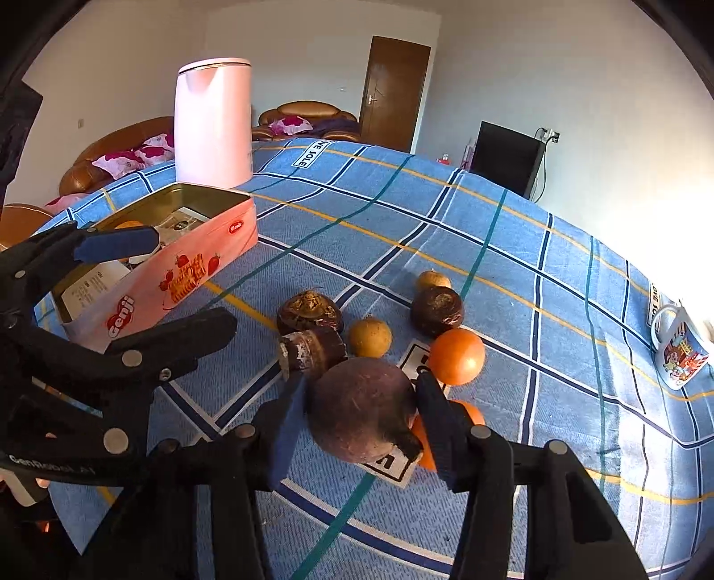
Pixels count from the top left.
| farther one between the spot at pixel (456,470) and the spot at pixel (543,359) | The spot at pixel (543,359). |
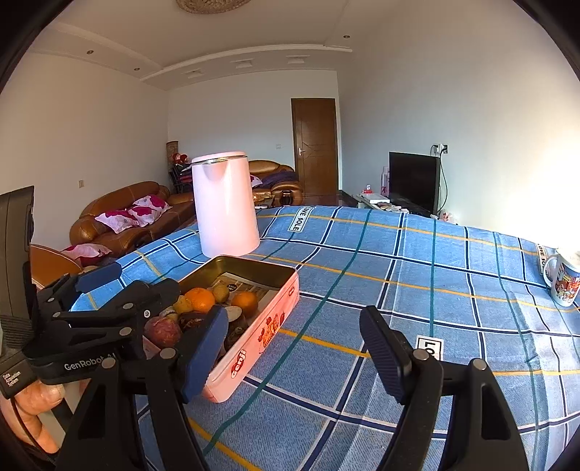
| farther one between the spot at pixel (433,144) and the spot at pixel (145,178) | The spot at pixel (145,178). |
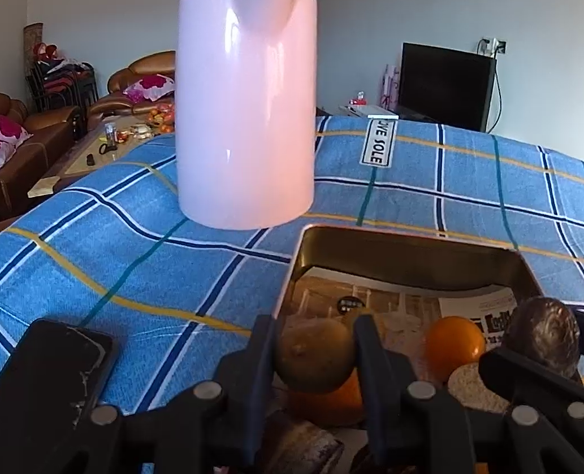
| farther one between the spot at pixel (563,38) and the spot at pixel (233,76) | The spot at pixel (563,38). |
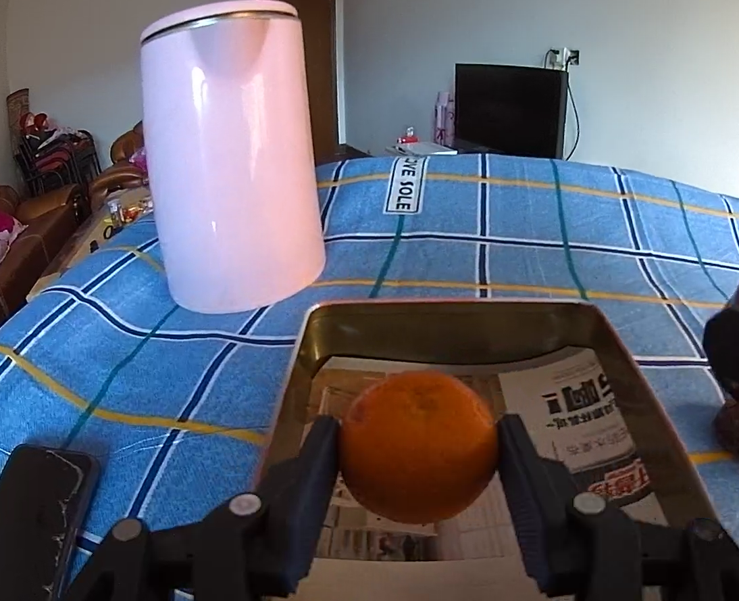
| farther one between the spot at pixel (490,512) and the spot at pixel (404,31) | The spot at pixel (404,31). |
